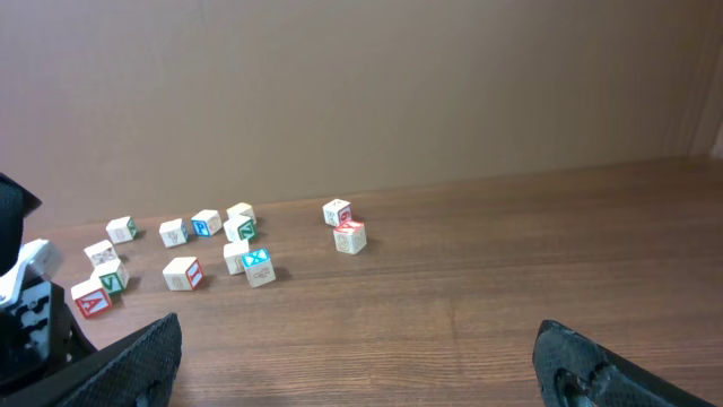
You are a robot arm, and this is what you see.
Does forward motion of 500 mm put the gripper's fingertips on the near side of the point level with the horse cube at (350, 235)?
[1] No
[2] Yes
[1]
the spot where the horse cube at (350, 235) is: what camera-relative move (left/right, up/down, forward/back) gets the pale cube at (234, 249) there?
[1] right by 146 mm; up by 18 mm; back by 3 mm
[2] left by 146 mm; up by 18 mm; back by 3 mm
[1]
